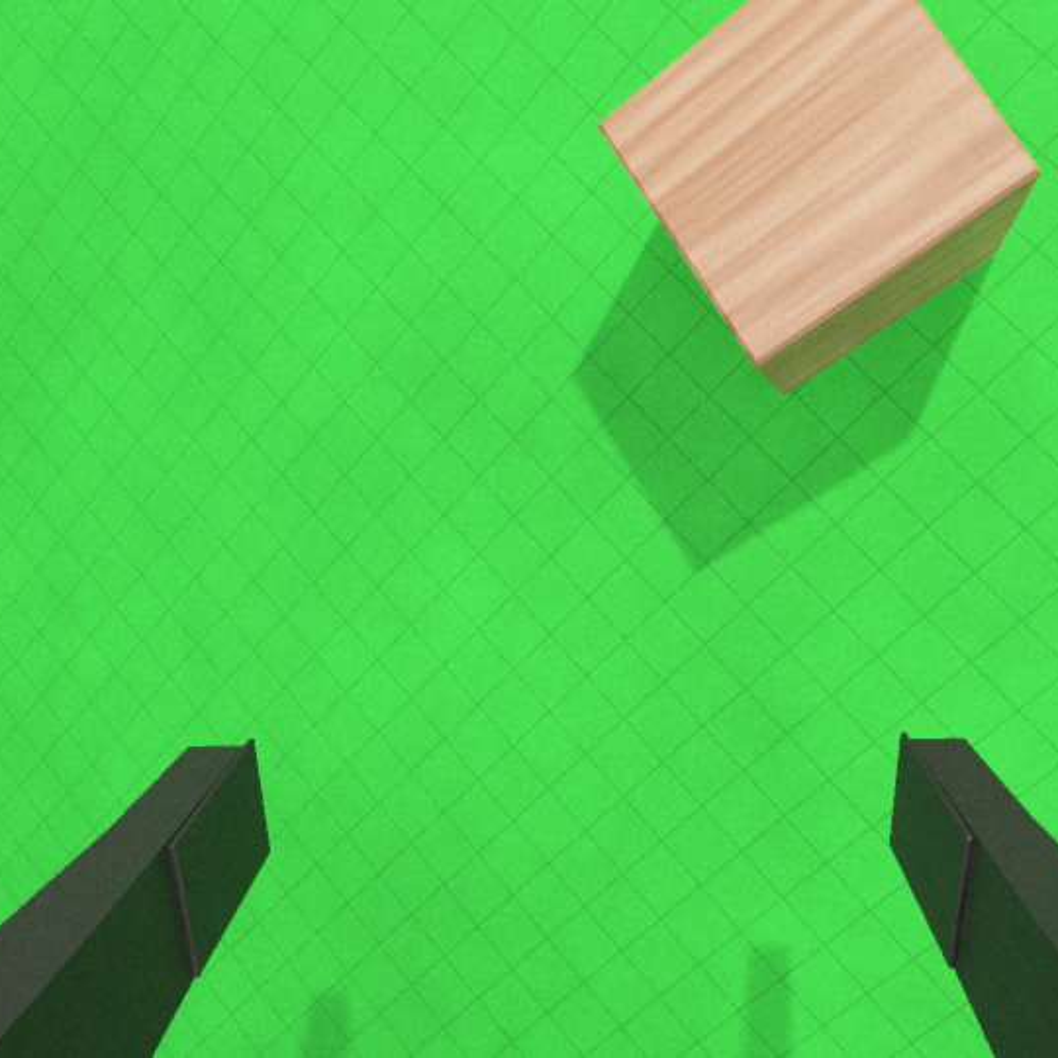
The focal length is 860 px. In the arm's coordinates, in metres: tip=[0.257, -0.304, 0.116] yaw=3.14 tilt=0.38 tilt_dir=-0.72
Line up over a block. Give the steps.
Block: at (821, 173)
Going straight down, the gripper lands at: (702, 661)
Offset right in the image ≈ 0.026 m
Offset up in the image ≈ 0.080 m
Image right, in the arm's axes = (cos(yaw), sin(yaw)) = (cos(3.14), sin(3.14)) = (-1.000, 0.002)
Image up, in the arm's axes = (-sin(yaw), cos(yaw)) = (-0.002, -1.000)
Move = offset right × image right + offset up × image up = 0.026 × (-1.000, 0.002) + 0.080 × (-0.002, -1.000) = (-0.026, -0.080) m
New position = tip + move = (0.257, -0.304) + (-0.026, -0.080) = (0.231, -0.384) m
Distance to move = √((-0.026)² + (-0.080)²) = 0.084 m
Already lined up (within 0.02 m)? 0.084 ≥ 0.02, so no
